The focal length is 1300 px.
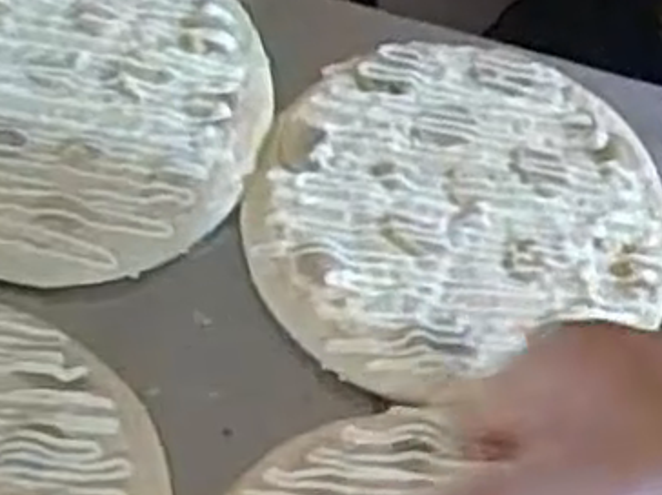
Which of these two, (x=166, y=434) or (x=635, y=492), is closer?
(x=635, y=492)

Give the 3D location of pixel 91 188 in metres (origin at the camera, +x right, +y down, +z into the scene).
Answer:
(-0.112, -0.027, 0.613)

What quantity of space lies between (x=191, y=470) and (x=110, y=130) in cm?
17.1

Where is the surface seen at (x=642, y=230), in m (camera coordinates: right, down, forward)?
(0.150, -0.008, 0.625)

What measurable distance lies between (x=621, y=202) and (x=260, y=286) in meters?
0.182

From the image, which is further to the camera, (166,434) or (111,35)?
(111,35)

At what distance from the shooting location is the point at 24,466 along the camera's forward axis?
0.533 m

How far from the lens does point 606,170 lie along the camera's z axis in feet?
2.121

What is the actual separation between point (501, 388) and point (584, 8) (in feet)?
3.894

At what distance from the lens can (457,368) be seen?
1.879 feet

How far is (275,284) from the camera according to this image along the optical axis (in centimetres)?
60.0

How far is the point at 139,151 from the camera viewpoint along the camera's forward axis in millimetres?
623

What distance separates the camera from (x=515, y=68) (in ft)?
2.209

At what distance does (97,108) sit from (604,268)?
10.02 inches

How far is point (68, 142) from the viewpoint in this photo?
62.3 centimetres

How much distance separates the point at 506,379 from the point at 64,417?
0.746 feet

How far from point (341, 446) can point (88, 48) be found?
0.243 metres

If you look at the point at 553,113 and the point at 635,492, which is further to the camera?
the point at 553,113

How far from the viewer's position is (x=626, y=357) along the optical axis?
378 millimetres

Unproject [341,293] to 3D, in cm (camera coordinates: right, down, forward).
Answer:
(0.5, 2.1, 59.0)

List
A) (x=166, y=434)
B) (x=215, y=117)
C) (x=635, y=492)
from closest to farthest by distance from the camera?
(x=635, y=492) → (x=166, y=434) → (x=215, y=117)

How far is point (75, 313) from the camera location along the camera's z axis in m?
0.594

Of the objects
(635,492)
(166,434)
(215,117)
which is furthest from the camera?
(215,117)
